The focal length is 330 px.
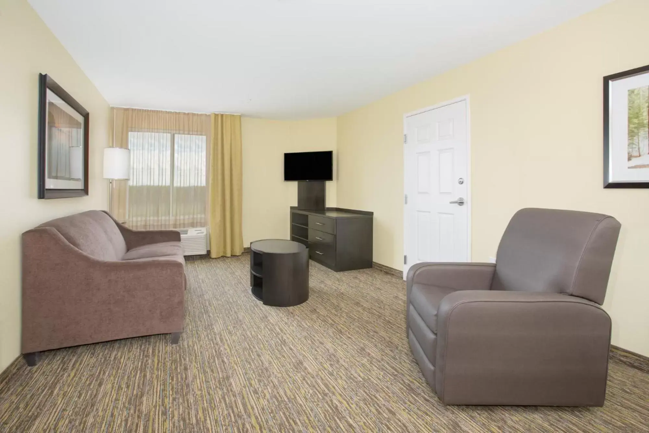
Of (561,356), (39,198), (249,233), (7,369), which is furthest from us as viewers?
(249,233)

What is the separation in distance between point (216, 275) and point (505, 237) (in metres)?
3.45

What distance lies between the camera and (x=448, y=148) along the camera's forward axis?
3.53 metres

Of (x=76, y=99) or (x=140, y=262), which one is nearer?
(x=140, y=262)

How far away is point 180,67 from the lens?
3.35m

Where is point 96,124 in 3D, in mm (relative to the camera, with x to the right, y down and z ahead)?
(-2780, -1116, 4035)

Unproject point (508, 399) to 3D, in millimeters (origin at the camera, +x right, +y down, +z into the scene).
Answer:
(897, 894, 1617)

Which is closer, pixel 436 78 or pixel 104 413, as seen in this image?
pixel 104 413

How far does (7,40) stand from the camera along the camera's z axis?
192 centimetres

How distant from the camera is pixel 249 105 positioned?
4879 millimetres

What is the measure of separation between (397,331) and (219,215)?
367 cm

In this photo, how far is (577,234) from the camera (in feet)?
5.65

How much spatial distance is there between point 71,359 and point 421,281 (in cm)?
238

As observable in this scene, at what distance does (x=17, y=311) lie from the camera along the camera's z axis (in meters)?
2.02

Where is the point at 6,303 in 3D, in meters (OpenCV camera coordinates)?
(-1.83, 0.50, 1.90)

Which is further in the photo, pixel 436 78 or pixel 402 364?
pixel 436 78

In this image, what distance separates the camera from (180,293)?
7.75ft

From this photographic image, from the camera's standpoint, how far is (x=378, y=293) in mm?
3635

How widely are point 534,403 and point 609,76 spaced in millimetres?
2127

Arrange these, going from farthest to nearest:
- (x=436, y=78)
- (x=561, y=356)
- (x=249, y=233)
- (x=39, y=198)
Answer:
(x=249, y=233) → (x=436, y=78) → (x=39, y=198) → (x=561, y=356)

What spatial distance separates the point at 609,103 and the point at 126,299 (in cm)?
351

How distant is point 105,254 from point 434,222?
3204 millimetres

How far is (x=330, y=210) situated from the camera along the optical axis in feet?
18.7
